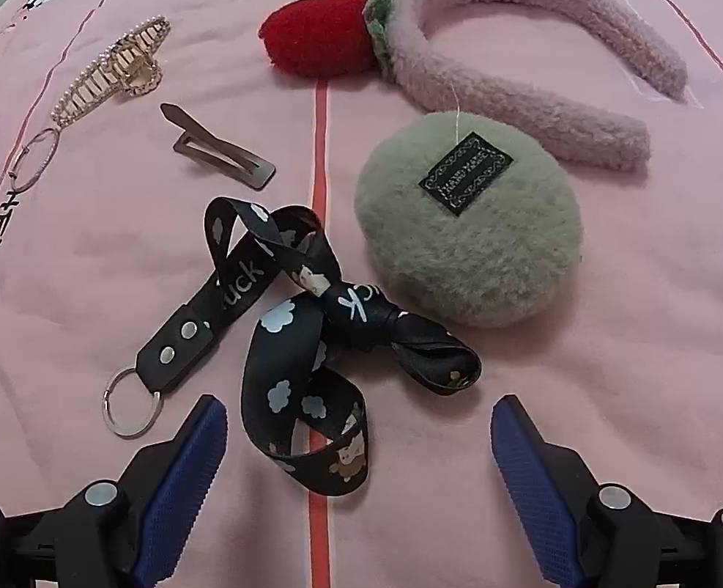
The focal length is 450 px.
**How far away does the surface at (105, 525) sit from the point where this was shot? Give it in centimeters. A rough figure will do. Use a full sentence.**
The distance from the camera to the surface at (105, 525) is 6 centimetres.

**I'd like the distance from the camera to the surface at (637, 44). Give it in centimeters. A rough figure will do. Use a full sentence.**
From the viewpoint of this photo, the surface at (637, 44) is 18 centimetres away.

**How far away from the viewer does the surface at (623, 292) sit? Give it in centimeters. A rough figure will do. Use a full sentence.**
In camera coordinates, the surface at (623, 292) has a depth of 14 centimetres.

**need distance the surface at (105, 525) to the surface at (23, 404)
Give it in centimeters. A rough figure will do. Use a full sentence.**
The real-world distance between the surface at (105, 525) and the surface at (23, 404) is approximately 15 centimetres.

**Say the depth of the surface at (234, 97). Give it in centimeters. A rough figure will do. Use a full sentence.**
The surface at (234, 97) appears at a camera distance of 22 centimetres.

**Depth to the surface at (23, 404), please. Give it in centimeters. A rough figure will do. Use a full sentence.**
Looking through the camera, the surface at (23, 404) is about 16 centimetres away.

